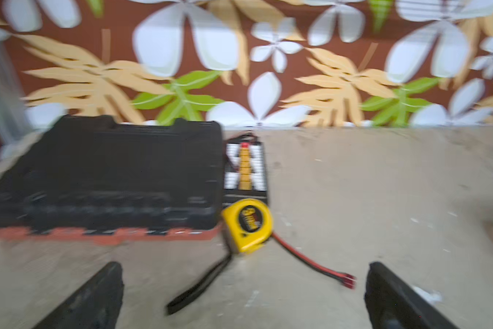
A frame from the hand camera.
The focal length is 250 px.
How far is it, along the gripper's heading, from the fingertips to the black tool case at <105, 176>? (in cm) Around 19.4 cm
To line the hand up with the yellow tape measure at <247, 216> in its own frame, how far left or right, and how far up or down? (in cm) 0.6 cm right, 13.5 cm down
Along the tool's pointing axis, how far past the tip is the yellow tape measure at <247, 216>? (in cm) Around 17.6 cm
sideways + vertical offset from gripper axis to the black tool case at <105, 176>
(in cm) 16.9 cm left, 8.9 cm down
